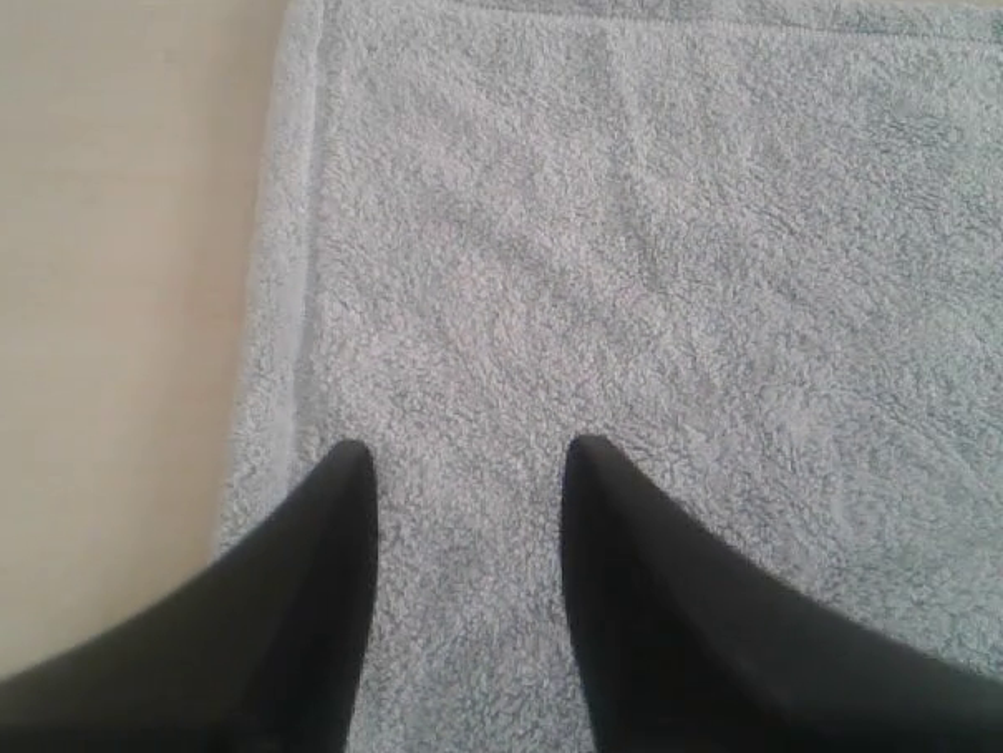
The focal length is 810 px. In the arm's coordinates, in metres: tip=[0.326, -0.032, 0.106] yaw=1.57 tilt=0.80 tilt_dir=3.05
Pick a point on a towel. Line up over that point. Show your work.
Towel: at (683, 223)
Where the gripper would land: (434, 612)
Gap right in the image ≈ 0.083 m
Gap up in the image ≈ 0.128 m
Image right, in the arm's axes = (cos(yaw), sin(yaw)) = (cos(1.57), sin(1.57)) = (0.001, 1.000)
Image up, in the arm's axes = (-sin(yaw), cos(yaw)) = (-1.000, 0.001)
Move = gap right × image right + gap up × image up = 0.083 × (0.001, 1.000) + 0.128 × (-1.000, 0.001) = (-0.128, 0.083) m
New position = tip + move = (0.326, -0.032) + (-0.128, 0.083) = (0.198, 0.051) m
Length of the move = √((-0.128)² + 0.083²) = 0.153 m
Lined up before the move (within 0.02 m)? 0.153 ≥ 0.02, so no
